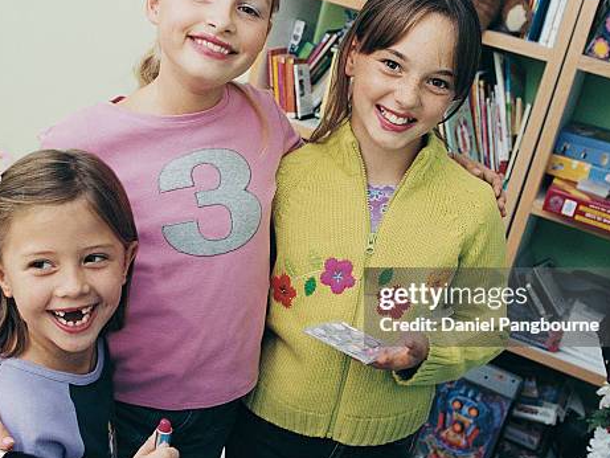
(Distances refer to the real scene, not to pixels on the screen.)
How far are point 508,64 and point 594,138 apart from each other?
282 millimetres

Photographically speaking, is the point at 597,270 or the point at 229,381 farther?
the point at 597,270

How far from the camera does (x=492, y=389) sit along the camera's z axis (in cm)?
210

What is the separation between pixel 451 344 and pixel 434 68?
44 centimetres

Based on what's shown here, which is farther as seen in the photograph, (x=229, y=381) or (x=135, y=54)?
(x=135, y=54)

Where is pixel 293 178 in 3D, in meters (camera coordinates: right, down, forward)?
(-0.02, -0.08, 1.27)

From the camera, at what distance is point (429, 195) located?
1.27 m

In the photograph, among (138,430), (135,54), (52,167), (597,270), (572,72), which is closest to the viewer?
(52,167)

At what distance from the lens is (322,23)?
240 centimetres

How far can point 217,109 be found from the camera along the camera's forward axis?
1.19 metres

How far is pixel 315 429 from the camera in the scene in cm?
126

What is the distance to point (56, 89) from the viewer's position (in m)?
3.00

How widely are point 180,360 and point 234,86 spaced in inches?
17.7

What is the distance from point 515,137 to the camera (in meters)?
1.98

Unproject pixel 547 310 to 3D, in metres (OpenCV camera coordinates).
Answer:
(0.63, 0.21, 2.06)

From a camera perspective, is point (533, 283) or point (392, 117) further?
point (533, 283)

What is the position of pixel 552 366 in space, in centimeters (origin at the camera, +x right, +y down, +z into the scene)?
(62, 35, 200)

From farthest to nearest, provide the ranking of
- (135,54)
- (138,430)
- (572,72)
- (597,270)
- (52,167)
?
(135,54) > (597,270) > (572,72) > (138,430) > (52,167)

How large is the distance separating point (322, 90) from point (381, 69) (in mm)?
1019

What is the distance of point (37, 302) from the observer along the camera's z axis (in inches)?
37.9

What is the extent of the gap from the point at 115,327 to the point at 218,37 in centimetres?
43

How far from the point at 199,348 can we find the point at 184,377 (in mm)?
51

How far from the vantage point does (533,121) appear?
189 centimetres
